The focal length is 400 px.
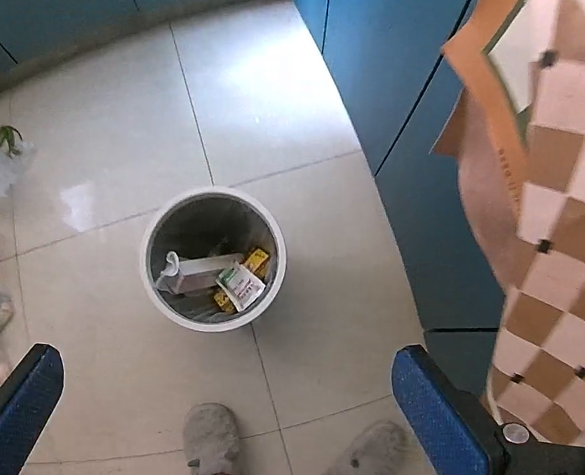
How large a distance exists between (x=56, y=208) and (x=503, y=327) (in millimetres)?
1034

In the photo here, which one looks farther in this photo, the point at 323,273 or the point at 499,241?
the point at 323,273

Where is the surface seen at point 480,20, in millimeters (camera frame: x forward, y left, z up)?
(296, -179, 191)

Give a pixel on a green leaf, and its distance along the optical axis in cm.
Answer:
(4, 138), 97.5 cm

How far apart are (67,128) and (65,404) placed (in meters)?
0.770

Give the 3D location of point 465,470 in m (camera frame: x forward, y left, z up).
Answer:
(0.072, -0.040, -0.051)

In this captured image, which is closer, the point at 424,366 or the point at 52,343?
the point at 424,366

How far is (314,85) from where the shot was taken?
3.325 ft

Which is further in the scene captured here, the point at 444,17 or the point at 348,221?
the point at 348,221

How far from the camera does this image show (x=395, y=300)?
89.8 centimetres

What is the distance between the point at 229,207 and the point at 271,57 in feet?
1.781

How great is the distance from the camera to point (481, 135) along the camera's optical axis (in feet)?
1.200

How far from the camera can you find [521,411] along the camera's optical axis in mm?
332

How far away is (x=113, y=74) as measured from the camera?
3.360 feet

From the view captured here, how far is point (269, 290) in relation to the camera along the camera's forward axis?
0.678m

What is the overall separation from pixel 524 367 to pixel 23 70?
4.532ft

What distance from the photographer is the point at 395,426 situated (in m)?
0.833

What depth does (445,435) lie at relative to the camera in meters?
0.083
